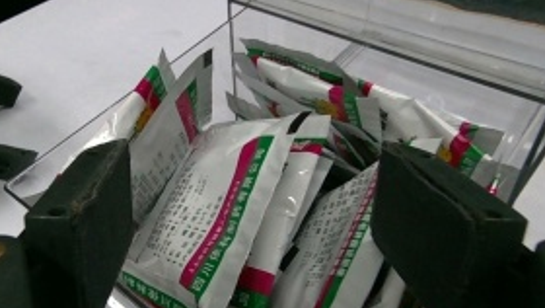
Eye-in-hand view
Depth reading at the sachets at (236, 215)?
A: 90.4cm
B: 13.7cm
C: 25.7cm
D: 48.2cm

B

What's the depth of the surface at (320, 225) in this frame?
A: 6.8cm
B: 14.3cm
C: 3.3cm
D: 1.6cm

B

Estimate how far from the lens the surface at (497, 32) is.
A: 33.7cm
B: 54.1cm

A

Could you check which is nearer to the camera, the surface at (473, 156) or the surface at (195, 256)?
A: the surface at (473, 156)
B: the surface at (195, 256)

B

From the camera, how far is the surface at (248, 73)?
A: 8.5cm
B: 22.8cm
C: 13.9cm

B

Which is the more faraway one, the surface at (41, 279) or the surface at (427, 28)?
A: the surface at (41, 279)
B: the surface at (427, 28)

B

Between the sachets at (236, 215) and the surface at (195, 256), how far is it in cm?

1.9cm

